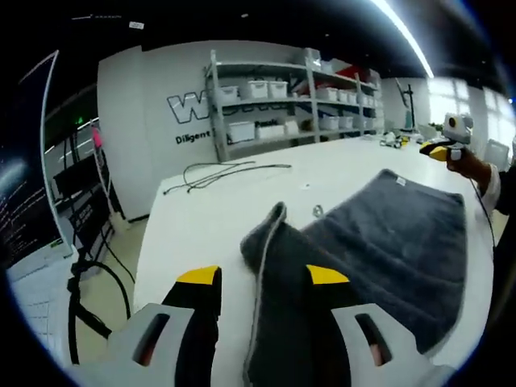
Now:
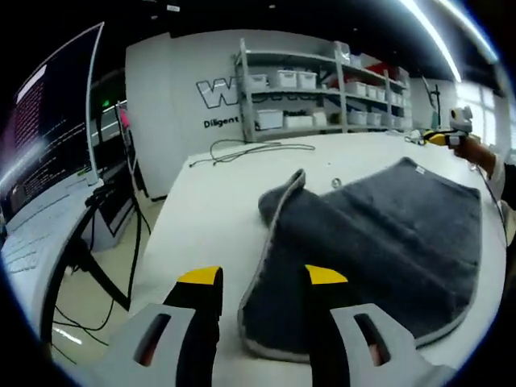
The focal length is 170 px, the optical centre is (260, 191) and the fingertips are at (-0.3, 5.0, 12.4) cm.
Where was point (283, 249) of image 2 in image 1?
[274, 302]
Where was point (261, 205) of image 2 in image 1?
[244, 251]
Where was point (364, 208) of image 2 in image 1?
[350, 241]
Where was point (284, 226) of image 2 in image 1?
[272, 277]
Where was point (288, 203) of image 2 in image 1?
[272, 247]
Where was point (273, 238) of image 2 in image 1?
[263, 293]
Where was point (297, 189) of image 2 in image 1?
[280, 227]
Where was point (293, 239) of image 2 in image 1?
[282, 290]
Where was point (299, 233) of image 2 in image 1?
[288, 284]
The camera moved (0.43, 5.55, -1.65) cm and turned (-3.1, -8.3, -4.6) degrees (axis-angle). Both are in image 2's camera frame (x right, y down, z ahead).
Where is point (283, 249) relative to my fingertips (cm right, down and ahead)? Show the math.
Match in image 1: (274, 302)
Lens distortion: too large to triangulate
Depth ≈ 19.3 cm
Right of the camera ≈ 2.8 cm
Down from the camera ≈ 7.0 cm
From the fingertips = (right, down, depth) - fingertips = (2.8, 7.0, 19.3) - (-0.3, 5.0, 12.4) = (3.1, 2.0, 6.9) cm
Is that point where the fingertips would close? no
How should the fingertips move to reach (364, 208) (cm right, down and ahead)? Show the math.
Match in image 1: (350, 241)
Lens distortion: too large to triangulate
Depth ≈ 25.1 cm
Right of the camera ≈ 17.7 cm
Down from the camera ≈ 3.0 cm
From the fingertips = (right, down, depth) - fingertips = (17.7, 3.0, 25.1) - (-0.3, 5.0, 12.4) = (18.0, -2.0, 12.7) cm
Is that point where the fingertips would close? no
